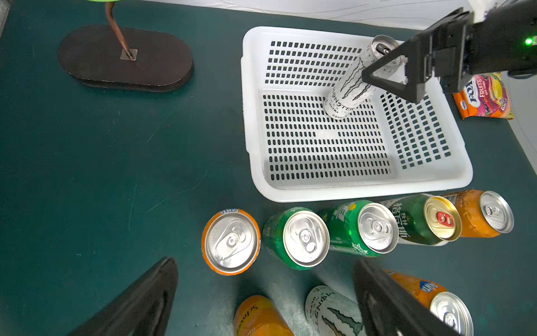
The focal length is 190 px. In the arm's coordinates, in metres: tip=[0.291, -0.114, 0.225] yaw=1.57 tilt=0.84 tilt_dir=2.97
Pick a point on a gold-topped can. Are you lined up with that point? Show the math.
Gold-topped can: pixel (428, 217)
Where the gripper would land if lowered vertically: (247, 253)
Error right in the picture: about 0.232 m
Error up in the picture: about 0.036 m
Picture right, in the arm's axes = (cos(yaw), sin(yaw)) = (cos(1.57), sin(1.57)) = (0.001, 1.000)
Picture up, in the arm's axes = (-sin(yaw), cos(yaw)) = (-1.000, 0.001)
Move = error right * picture right + error up * picture up = 0.232 * (0.001, 1.000) + 0.036 * (-1.000, 0.001) = (-0.036, 0.232) m
New position = tip + move = (0.291, -0.114) + (-0.036, 0.232) = (0.255, 0.118) m
Length of the move = sqrt((-0.036)^2 + 0.232^2) = 0.235 m
Lined up (within 0.02 m)? 0.235 >= 0.02, so no
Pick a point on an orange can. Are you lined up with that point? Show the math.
Orange can: pixel (483, 209)
Where the gripper would land if lowered vertically: (247, 253)
Error right in the picture: about 0.326 m
Error up in the picture: about 0.047 m
Picture right, in the arm's axes = (cos(yaw), sin(yaw)) = (cos(1.57), sin(1.57)) = (0.001, 1.000)
Picture up, in the arm's axes = (-sin(yaw), cos(yaw)) = (-1.000, 0.001)
Move = error right * picture right + error up * picture up = 0.326 * (0.001, 1.000) + 0.047 * (-1.000, 0.001) = (-0.047, 0.326) m
New position = tip + move = (0.291, -0.114) + (-0.047, 0.326) = (0.244, 0.212) m
Length of the move = sqrt((-0.047)^2 + 0.326^2) = 0.329 m
Lined up (within 0.02 m)? 0.329 >= 0.02, so no
